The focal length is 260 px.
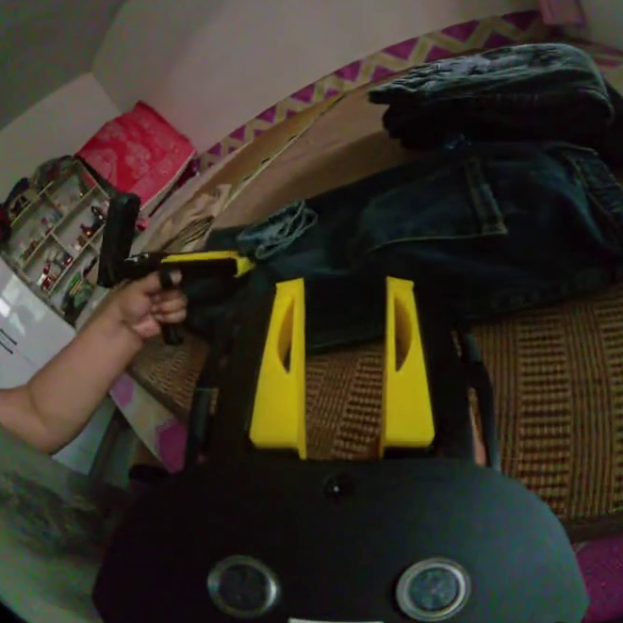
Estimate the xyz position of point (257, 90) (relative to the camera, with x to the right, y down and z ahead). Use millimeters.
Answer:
(-697, -2475, 2334)

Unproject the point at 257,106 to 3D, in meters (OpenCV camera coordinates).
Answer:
(-0.713, -2.381, 2.533)

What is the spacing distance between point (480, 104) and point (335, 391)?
557mm

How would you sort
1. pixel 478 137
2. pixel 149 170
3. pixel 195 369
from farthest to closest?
1. pixel 149 170
2. pixel 195 369
3. pixel 478 137

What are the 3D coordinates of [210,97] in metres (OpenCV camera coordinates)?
(-1.397, -2.668, 2.587)

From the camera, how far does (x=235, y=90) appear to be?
7.900ft

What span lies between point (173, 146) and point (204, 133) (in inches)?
22.84

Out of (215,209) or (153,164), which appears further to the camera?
(153,164)

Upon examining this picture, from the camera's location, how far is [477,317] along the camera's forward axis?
10.05 inches

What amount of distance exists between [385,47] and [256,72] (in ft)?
4.736

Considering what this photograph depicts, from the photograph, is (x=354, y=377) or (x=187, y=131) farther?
(x=187, y=131)

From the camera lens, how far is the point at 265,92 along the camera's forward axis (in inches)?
92.22

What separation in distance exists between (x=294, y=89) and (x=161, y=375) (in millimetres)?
2956

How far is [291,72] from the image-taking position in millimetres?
2040

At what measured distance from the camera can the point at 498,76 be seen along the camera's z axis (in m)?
0.296

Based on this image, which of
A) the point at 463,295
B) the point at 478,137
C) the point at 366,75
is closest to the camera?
the point at 463,295

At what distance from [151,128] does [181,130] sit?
1.615ft

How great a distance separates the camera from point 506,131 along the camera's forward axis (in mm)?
329

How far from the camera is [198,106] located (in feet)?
9.068

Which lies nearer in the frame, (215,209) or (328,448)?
(328,448)

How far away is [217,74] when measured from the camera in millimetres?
2280

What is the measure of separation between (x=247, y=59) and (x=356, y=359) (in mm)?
3349

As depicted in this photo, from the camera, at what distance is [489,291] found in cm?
25.8
